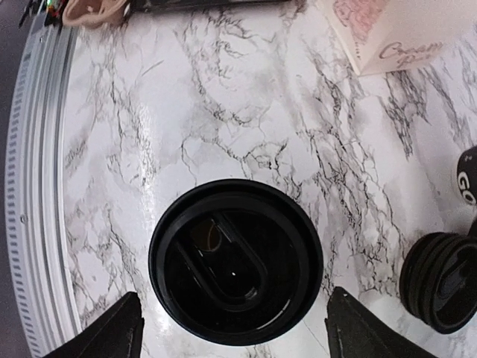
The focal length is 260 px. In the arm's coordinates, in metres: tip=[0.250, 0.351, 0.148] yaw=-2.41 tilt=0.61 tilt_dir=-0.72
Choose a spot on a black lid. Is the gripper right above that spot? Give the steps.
Black lid: pixel (235, 256)
Where the gripper would land: (237, 297)
Error right in the picture ≈ -0.001 m
Error up in the picture ≈ 0.018 m
Picture right, in the arm's axes = (cos(yaw), sin(yaw)) = (cos(-2.41), sin(-2.41)) = (-0.744, -0.668)
Picture up, in the arm's axes = (-sin(yaw), cos(yaw)) = (0.668, -0.744)
Move = error right × picture right + error up × picture up = -0.001 × (-0.744, -0.668) + 0.018 × (0.668, -0.744) = (0.013, -0.013) m
New position = tip + move = (0.250, 0.351) + (0.013, -0.013) = (0.263, 0.338) m
Length of the move = √(0.013² + (-0.013)²) = 0.018 m
Lined up (within 0.02 m)? 0.018 < 0.02, so yes
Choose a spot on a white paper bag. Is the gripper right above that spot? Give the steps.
White paper bag: pixel (386, 35)
Where the gripper would land: (237, 297)
Error right in the picture ≈ 0.127 m
Error up in the picture ≈ 0.179 m
Picture right, in the arm's axes = (cos(yaw), sin(yaw)) = (cos(-2.41), sin(-2.41)) = (-0.744, -0.668)
Picture up, in the arm's axes = (-sin(yaw), cos(yaw)) = (0.668, -0.744)
Move = error right × picture right + error up × picture up = 0.127 × (-0.744, -0.668) + 0.179 × (0.668, -0.744) = (0.025, -0.218) m
New position = tip + move = (0.250, 0.351) + (0.025, -0.218) = (0.275, 0.133) m
Length of the move = √(0.025² + (-0.218)²) = 0.219 m
Lined up (within 0.02 m)? 0.219 ≥ 0.02, so no
